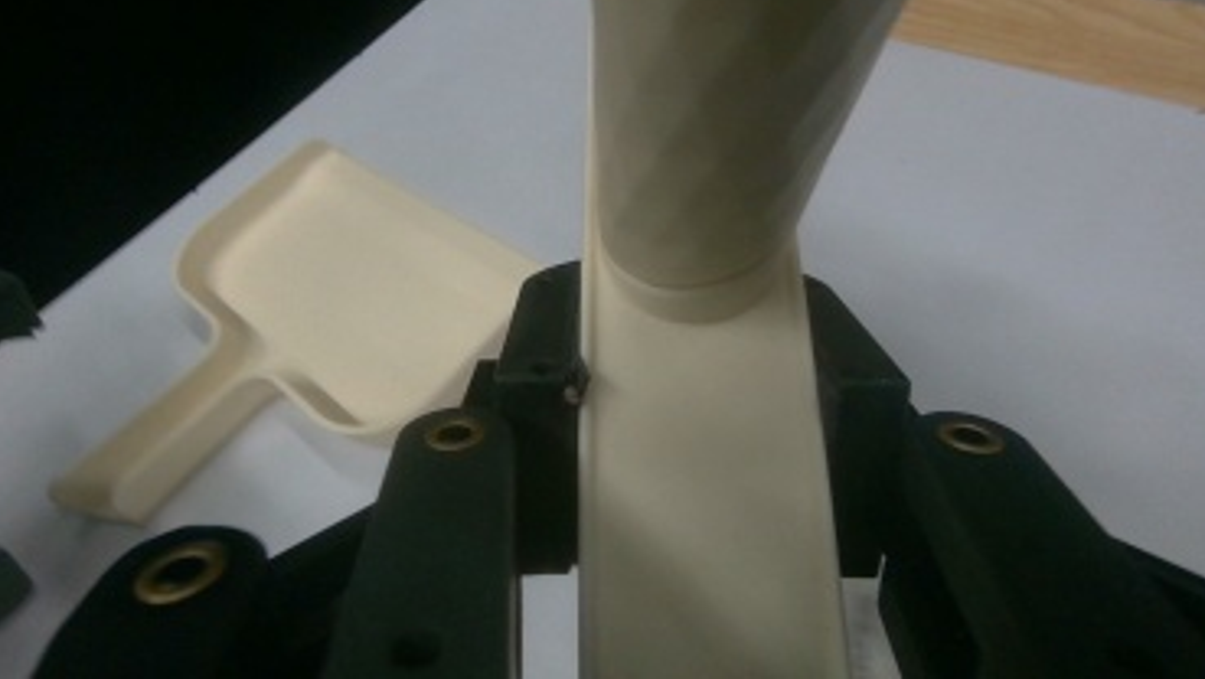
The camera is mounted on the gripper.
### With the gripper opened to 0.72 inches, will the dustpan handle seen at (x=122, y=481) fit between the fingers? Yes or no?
No

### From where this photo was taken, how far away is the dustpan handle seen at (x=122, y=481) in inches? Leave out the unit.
10.2

